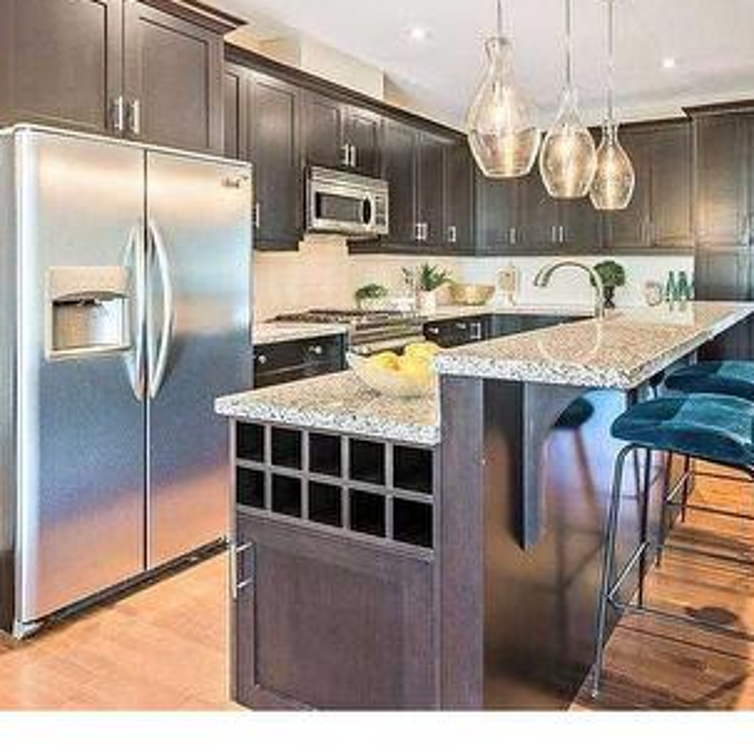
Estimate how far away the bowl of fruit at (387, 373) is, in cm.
175.3
